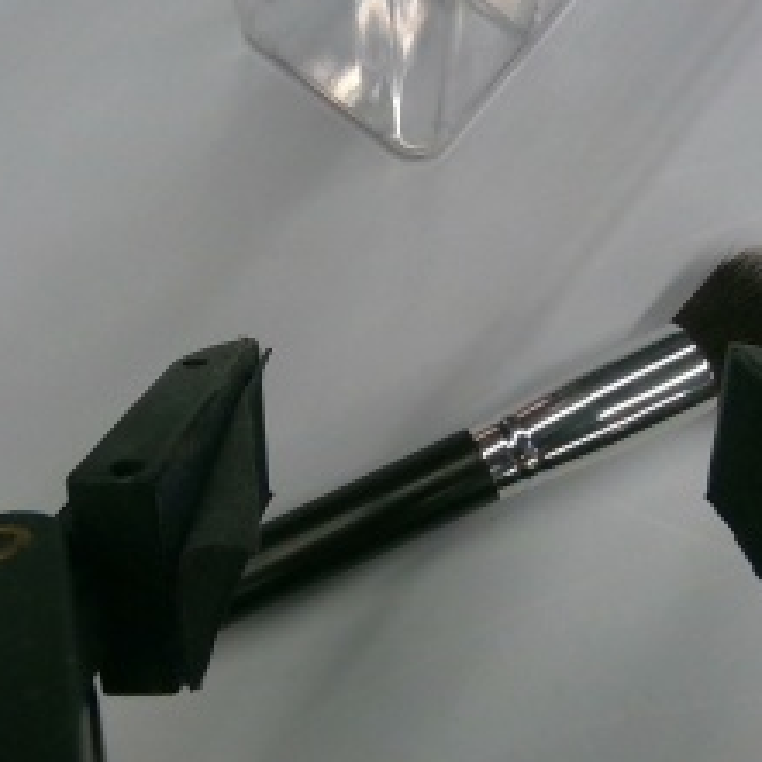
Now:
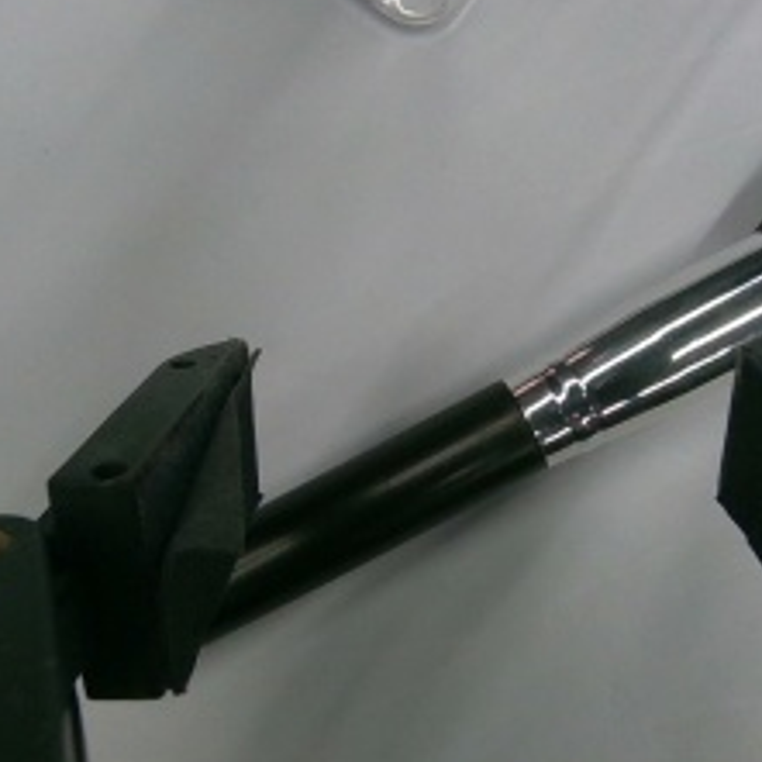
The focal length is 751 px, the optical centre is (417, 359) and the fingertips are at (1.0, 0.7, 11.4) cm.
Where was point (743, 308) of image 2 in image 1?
[654, 382]
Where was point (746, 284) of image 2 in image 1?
[658, 363]
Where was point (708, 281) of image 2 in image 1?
[628, 359]
